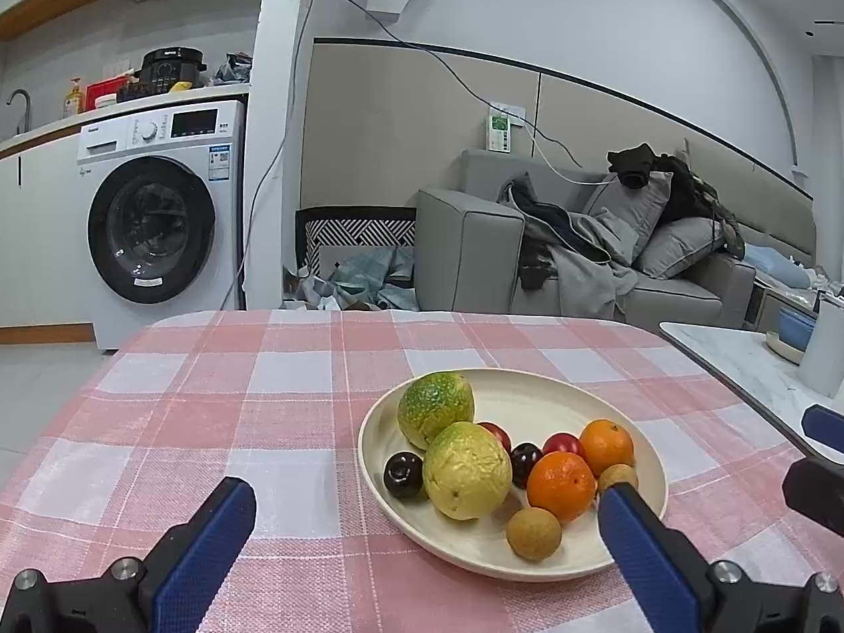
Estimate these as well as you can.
Real-world size, the small brown longan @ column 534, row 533 vs the green-yellow fruit @ column 468, row 467: the larger one is the green-yellow fruit.
Moving the green-yellow fruit @ column 468, row 467 over to the washing machine @ column 160, row 177 requires a horizontal shift in the frame to the left.
Given the location of the small brown longan @ column 534, row 533, the move that brings the washing machine @ column 160, row 177 there in camera terms is 34 inches to the right, 25 inches down and 31 inches back.
Considering only the image's vertical axis, the way the washing machine @ column 160, row 177 lies from the cream plate @ column 530, row 406 is up.
To reach the washing machine @ column 160, row 177, the cream plate @ column 530, row 406 would have to move horizontally in the image, toward the left.
toward the cream plate @ column 530, row 406, the camera-relative depth direction for the small brown longan: farther
depth from camera, the washing machine @ column 160, row 177 vs the green-yellow fruit @ column 468, row 467: farther
The way the washing machine @ column 160, row 177 must go, vertically in the frame, to land at the green-yellow fruit @ column 468, row 467 is down.
